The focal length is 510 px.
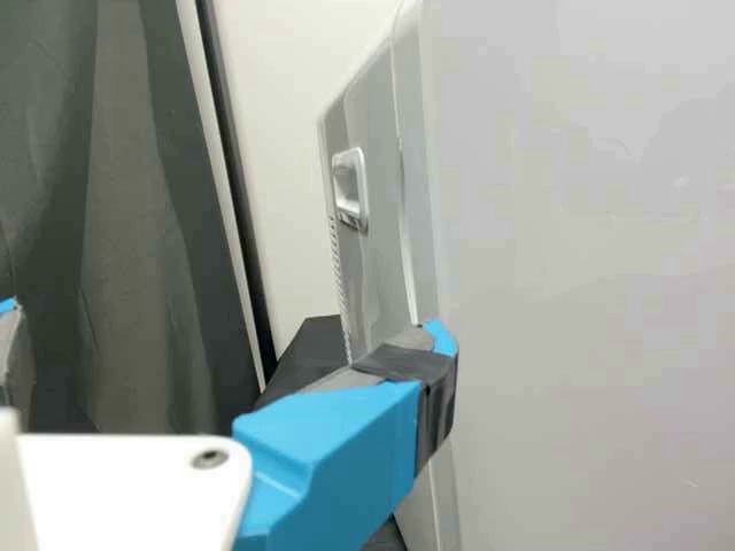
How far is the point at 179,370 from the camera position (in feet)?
2.763

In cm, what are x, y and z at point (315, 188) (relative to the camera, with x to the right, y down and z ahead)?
(-8.4, -15.0, 86.4)

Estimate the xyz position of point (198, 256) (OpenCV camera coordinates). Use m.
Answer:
(-0.258, -0.032, 0.796)

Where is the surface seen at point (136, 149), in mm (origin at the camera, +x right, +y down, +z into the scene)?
(-336, -188, 763)

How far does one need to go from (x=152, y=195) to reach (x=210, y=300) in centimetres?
18.0

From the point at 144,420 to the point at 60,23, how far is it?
611 mm

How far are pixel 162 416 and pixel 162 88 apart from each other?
0.517 meters

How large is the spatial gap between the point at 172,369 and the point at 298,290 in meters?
0.240

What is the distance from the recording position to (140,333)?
2.715 feet

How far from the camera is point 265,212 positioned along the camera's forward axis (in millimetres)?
873

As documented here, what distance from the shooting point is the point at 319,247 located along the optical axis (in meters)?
0.889

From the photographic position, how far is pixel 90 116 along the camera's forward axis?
0.753 meters

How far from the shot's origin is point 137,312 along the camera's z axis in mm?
820

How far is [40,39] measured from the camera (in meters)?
0.729

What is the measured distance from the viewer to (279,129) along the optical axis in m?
0.840

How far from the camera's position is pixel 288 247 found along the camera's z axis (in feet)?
2.914

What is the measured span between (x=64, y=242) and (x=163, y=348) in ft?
0.718

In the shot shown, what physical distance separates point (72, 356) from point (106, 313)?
9.6cm
